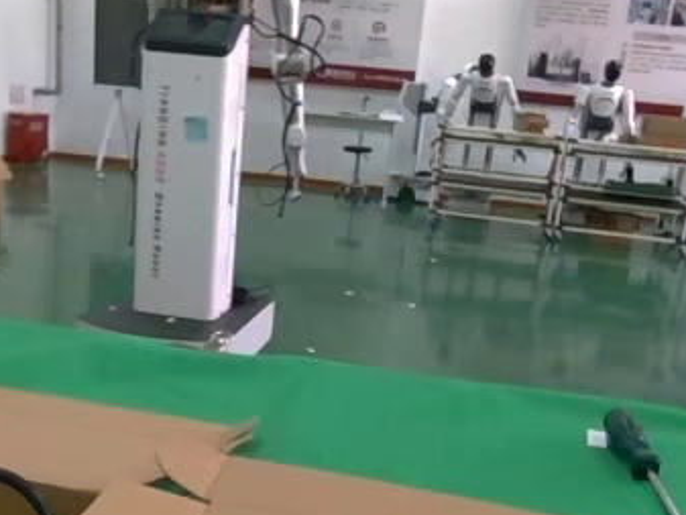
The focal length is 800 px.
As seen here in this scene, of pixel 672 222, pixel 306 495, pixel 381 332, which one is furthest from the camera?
pixel 672 222

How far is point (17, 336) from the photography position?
819mm

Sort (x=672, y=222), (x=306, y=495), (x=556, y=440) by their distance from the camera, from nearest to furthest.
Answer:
1. (x=306, y=495)
2. (x=556, y=440)
3. (x=672, y=222)

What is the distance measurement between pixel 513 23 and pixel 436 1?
2.069 feet

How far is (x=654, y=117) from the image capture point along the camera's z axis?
6039 millimetres

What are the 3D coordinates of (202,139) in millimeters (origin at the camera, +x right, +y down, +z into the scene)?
(-431, -357, 2480)

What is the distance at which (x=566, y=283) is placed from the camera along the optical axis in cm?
477.2

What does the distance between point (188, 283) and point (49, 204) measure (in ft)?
11.594

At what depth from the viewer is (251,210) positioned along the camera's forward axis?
5.963m

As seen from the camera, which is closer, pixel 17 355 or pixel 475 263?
pixel 17 355

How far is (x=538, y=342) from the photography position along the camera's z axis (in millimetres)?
3680

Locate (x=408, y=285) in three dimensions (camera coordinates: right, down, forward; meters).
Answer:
(0.357, 0.163, 4.427)

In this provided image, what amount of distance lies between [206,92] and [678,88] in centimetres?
492.5

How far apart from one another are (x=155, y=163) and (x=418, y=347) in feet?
4.890

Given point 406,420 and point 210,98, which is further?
point 210,98

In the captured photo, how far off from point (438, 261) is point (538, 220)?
1484 millimetres

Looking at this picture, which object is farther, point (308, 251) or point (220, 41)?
point (308, 251)

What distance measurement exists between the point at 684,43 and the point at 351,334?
4.194 metres

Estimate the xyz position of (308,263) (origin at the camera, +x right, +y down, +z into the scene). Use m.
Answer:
(-0.204, 0.041, 4.675)

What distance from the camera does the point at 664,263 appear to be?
5.469 m

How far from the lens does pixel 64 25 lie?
23.234ft

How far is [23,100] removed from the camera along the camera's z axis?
697.7 centimetres

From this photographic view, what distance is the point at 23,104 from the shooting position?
697.5 centimetres
